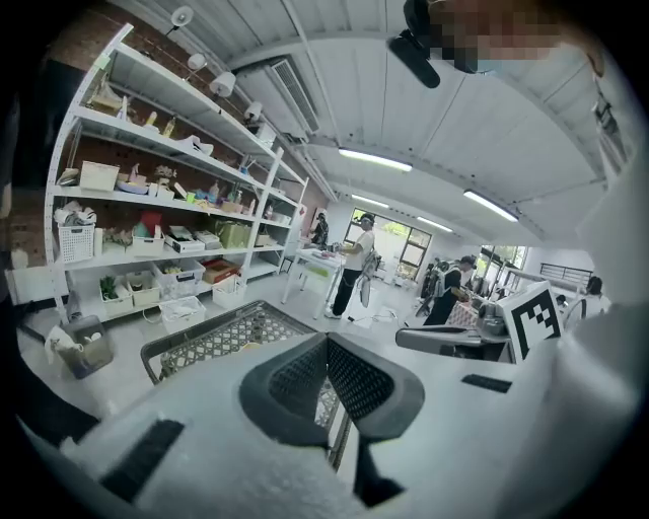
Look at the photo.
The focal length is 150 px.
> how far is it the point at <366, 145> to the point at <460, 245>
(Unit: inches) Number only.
203.8
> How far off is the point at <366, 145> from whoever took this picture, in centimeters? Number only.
236.3
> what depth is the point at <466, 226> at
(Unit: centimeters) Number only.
356.8
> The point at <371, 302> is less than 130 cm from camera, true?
No
